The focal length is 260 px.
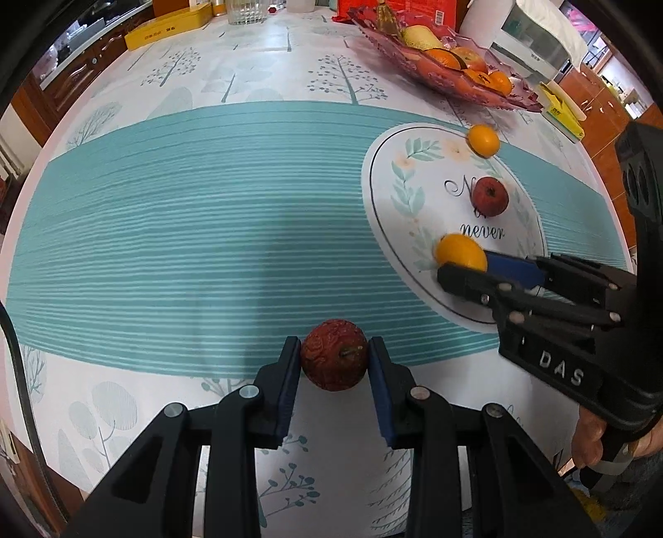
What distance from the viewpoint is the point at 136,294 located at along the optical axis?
131 millimetres

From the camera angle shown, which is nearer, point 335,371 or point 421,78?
point 335,371

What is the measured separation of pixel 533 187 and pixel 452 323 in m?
0.223

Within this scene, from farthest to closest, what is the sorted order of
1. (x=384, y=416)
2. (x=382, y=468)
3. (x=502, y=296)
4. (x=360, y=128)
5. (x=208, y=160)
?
1. (x=360, y=128)
2. (x=208, y=160)
3. (x=382, y=468)
4. (x=502, y=296)
5. (x=384, y=416)

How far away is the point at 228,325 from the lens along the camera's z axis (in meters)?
0.137

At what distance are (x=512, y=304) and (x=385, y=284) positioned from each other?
8.0 cm

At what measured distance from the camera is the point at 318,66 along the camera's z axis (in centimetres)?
22.0

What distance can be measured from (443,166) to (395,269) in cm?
11.6

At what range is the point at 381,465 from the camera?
125 mm

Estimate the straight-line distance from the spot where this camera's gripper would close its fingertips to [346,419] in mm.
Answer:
46

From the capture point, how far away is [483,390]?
145 millimetres

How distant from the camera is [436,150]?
200mm

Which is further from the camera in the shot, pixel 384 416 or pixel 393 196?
pixel 393 196

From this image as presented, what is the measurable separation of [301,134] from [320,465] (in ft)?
0.774

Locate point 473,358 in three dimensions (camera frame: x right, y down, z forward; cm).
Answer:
(9.9, 5.4, 15.1)

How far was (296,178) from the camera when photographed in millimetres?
168

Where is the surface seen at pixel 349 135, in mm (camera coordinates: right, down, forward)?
(16, -121, 188)

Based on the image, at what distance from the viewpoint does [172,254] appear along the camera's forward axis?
0.467 feet

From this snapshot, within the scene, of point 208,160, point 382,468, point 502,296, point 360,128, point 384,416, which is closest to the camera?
point 384,416

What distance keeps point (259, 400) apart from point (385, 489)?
0.405ft

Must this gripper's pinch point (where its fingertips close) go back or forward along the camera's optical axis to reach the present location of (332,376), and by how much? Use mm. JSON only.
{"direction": "back", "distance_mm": 31}

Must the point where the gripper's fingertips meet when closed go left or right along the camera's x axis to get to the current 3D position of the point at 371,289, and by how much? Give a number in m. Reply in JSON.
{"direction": "right", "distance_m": 0.025}

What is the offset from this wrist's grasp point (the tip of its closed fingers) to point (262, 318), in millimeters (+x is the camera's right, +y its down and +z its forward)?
(-38, -13, 10)

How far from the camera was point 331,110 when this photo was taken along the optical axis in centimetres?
19.5

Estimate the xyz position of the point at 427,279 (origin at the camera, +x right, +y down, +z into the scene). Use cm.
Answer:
(6.5, -0.1, 16.1)

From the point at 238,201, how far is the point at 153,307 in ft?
0.294

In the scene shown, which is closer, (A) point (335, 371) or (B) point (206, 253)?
(A) point (335, 371)
